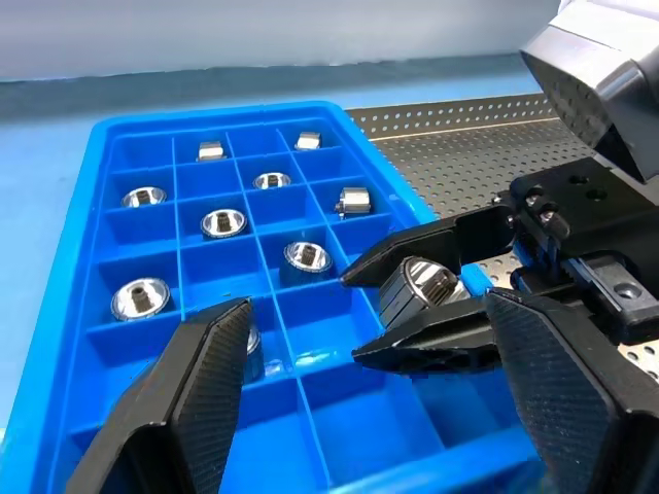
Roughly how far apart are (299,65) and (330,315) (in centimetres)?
51.0

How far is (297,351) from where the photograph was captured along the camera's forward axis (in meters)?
0.240

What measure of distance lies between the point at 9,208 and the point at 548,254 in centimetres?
40.0

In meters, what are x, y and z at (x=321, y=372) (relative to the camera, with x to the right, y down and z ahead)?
(-0.005, 0.060, 0.195)

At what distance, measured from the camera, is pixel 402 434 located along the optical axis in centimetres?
20.5

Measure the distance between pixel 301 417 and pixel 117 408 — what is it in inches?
5.73

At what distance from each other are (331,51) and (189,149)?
38.3 cm

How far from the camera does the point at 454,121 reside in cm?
51.4

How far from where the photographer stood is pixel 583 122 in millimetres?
108

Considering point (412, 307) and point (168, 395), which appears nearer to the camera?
point (168, 395)

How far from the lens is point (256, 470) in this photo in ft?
0.620

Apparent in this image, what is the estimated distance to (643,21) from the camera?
92 mm

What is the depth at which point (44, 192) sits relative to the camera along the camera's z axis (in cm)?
35.4

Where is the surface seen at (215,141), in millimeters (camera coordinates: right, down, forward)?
(-104, -97, 365)

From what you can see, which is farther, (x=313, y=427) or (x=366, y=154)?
(x=366, y=154)

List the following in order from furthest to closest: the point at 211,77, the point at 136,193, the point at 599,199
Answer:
the point at 211,77
the point at 136,193
the point at 599,199

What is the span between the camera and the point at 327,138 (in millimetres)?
398

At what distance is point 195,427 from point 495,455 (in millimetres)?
130

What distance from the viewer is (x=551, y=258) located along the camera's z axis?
0.443ft

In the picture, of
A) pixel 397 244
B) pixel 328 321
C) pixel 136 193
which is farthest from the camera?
pixel 136 193

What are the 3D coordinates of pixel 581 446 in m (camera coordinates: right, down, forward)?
(0.042, 0.034, 0.068)

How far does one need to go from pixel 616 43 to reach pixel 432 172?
13.41 inches

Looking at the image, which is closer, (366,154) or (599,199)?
(599,199)
